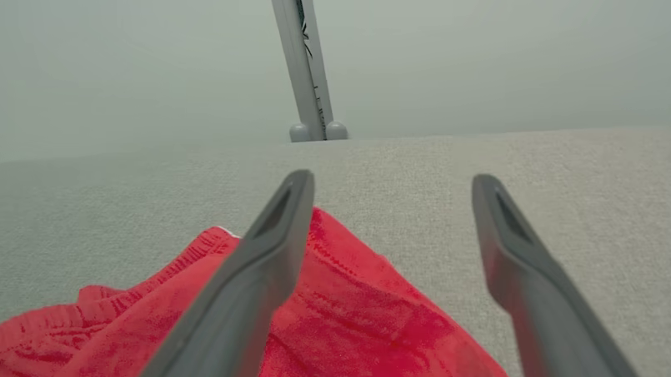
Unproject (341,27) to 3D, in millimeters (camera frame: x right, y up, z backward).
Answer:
(8, 266, -664)

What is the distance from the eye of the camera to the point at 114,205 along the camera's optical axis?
0.409 metres

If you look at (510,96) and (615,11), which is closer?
(615,11)

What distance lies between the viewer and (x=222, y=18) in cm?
69.7

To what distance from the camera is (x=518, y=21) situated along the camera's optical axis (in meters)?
0.591

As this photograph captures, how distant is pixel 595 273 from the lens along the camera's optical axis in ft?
0.777

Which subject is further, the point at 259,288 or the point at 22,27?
the point at 22,27

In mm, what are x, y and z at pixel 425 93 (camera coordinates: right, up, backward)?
(156, 168, -696)

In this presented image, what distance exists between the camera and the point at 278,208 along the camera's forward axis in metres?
0.099

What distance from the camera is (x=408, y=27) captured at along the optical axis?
2.093 ft

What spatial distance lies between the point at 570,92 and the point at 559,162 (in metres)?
0.371

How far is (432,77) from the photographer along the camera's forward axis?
677 mm

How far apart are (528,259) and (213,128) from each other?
808mm

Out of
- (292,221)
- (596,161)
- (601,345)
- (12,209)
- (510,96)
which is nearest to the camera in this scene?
(601,345)

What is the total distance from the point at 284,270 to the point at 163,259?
0.265 meters

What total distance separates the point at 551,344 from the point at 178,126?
861 mm

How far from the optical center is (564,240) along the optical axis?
0.264m
